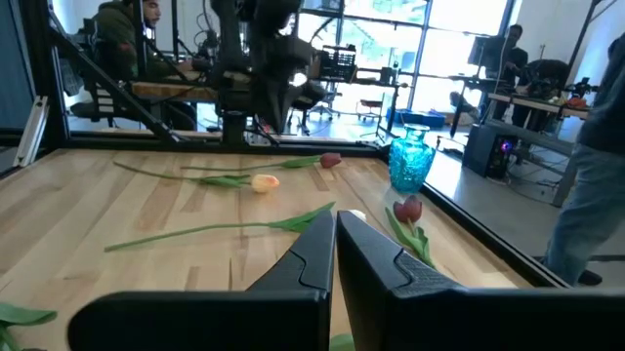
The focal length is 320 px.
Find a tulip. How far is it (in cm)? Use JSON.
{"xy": [266, 181], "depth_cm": 55.6}
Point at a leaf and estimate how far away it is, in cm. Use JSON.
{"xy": [16, 316], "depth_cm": 27.3}
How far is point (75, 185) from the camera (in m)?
0.508
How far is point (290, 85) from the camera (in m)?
0.483
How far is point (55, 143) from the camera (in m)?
0.648
